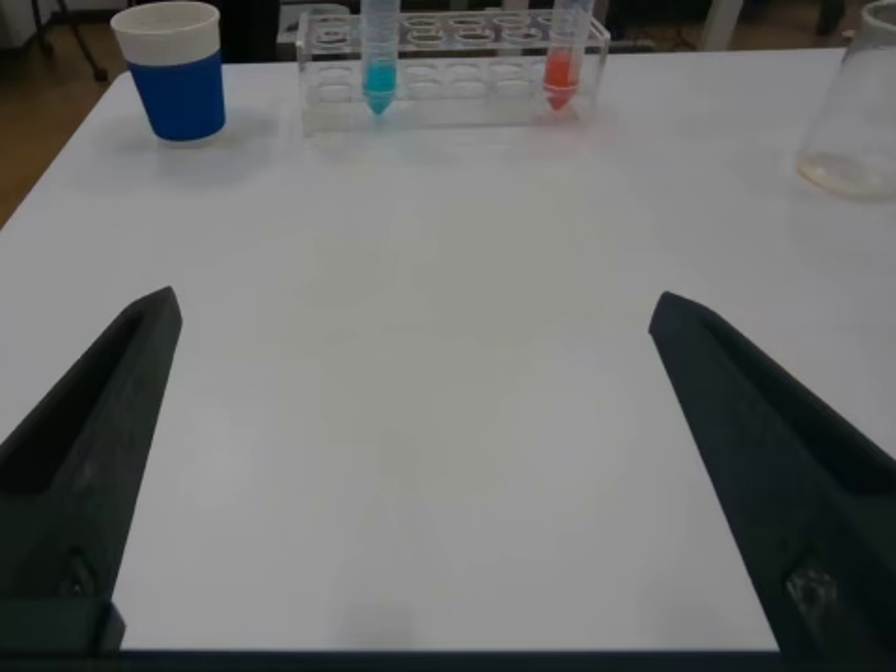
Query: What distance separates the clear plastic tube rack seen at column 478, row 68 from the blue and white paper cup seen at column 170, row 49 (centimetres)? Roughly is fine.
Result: 27
